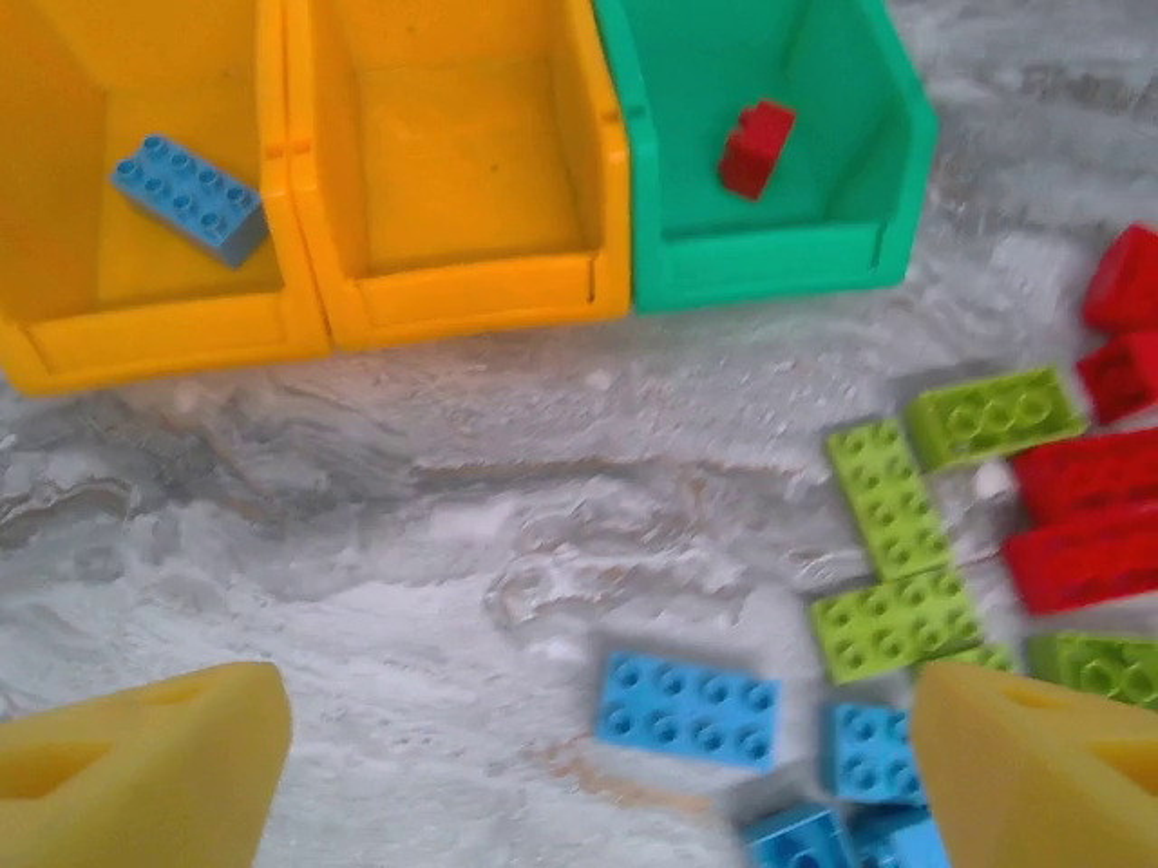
Query: From this photo, how wide is the blue lego @ column 203, row 203?
Result: To grasp the blue lego @ column 203, row 203, the gripper must open about 3.3 cm.
Query: Quick check: width of the blue brick @ column 664, row 706?
Result: A grasp on the blue brick @ column 664, row 706 requires a jaw opening of about 3.0 cm.
Query: is the lime green brick @ column 979, row 420 over 2 cm wide
Answer yes or no.
Result: Yes.
Query: Please report the distance between the lens and the lime green brick @ column 979, row 420.
Result: The distance between the lens and the lime green brick @ column 979, row 420 is 29.5 cm.
Query: Estimate the distance from the camera to the blue lego @ column 203, row 203.
Result: The camera's distance to the blue lego @ column 203, row 203 comes out to 30.8 cm.
Query: Estimate the actual length of the lime green brick @ column 979, row 420.
Result: The longest visible dimension of the lime green brick @ column 979, row 420 is 6.8 cm.
Query: How long is the blue brick @ column 664, row 706?
Result: From one end to the other, the blue brick @ column 664, row 706 is roughly 6.3 cm.
